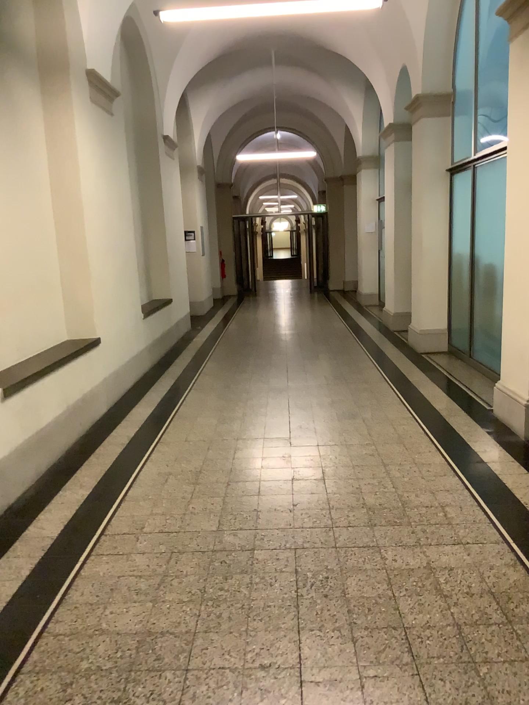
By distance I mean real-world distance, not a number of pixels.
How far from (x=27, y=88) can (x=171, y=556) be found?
3663 millimetres

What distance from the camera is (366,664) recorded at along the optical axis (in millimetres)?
2066

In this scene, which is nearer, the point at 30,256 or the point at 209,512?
the point at 209,512

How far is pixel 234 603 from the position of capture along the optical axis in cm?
243

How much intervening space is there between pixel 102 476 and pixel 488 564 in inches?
94.8

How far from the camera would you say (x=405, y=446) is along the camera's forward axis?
412 centimetres

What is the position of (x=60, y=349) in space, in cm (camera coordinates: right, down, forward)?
(-160, 4, 461)

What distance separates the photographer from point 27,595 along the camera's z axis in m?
2.56

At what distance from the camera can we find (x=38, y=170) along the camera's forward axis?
177 inches

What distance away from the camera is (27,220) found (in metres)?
4.38

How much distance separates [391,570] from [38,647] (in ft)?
4.88

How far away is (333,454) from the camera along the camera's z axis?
4039 millimetres

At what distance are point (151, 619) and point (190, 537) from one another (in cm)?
66

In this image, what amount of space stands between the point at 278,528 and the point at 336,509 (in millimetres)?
376

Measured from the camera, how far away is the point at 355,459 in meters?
3.92

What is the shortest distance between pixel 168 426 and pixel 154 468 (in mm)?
868

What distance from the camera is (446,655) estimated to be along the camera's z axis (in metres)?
2.08

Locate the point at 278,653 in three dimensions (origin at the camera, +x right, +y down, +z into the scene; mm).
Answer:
(54, 1122, 2131)

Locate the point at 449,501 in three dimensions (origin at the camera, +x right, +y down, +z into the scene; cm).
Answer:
(103, 87, 325)
